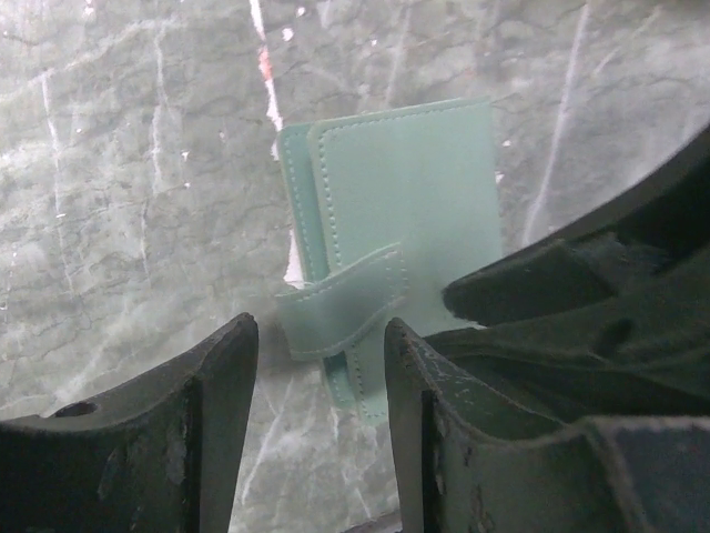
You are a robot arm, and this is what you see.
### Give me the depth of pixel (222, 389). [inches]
4.1 inches

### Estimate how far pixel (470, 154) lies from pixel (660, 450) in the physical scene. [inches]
5.9 inches

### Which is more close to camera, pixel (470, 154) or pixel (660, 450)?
Pixel (660, 450)

